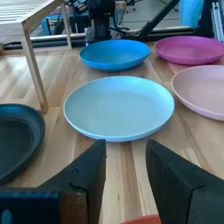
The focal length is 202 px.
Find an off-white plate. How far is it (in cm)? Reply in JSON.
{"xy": [119, 107], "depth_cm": 39.0}
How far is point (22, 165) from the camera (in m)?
0.263
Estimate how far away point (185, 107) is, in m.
0.379
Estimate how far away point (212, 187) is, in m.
0.059
